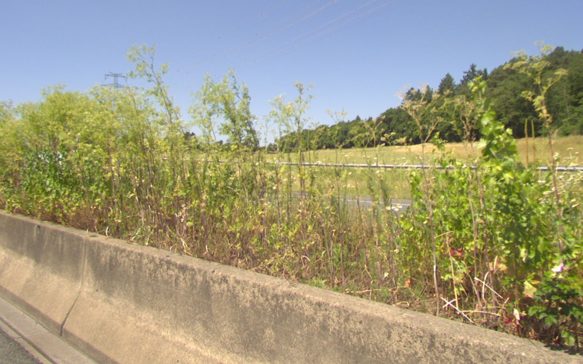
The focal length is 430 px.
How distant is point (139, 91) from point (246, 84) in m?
1.08

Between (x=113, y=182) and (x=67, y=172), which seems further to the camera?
(x=67, y=172)

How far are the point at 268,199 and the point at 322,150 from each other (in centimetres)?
74

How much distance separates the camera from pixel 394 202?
338cm

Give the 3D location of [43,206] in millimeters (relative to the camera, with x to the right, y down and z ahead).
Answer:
(-2664, 262, 4556)

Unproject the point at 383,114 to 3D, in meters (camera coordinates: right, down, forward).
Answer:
(0.50, -0.35, 2.32)

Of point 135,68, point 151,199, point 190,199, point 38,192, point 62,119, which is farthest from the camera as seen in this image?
point 62,119

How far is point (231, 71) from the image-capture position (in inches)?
167

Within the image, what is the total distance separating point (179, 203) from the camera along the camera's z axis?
442 centimetres

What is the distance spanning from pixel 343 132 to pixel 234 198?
6.28 feet

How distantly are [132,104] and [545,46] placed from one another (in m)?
3.18

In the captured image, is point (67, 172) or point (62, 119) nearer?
point (67, 172)

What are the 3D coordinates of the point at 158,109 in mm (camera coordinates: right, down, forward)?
(-1354, -718, 4311)

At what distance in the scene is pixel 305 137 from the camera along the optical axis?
10.0 ft

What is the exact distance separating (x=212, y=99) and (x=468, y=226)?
8.95m

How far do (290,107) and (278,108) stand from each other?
0.50 metres

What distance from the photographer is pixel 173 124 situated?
3.52 m

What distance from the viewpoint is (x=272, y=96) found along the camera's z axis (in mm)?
3593

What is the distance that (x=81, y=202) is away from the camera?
15.1 ft

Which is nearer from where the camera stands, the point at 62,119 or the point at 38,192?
the point at 38,192

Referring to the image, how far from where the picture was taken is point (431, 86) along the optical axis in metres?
2.01

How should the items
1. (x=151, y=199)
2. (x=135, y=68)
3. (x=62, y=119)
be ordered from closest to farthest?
1. (x=135, y=68)
2. (x=151, y=199)
3. (x=62, y=119)

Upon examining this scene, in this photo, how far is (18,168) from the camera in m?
5.78
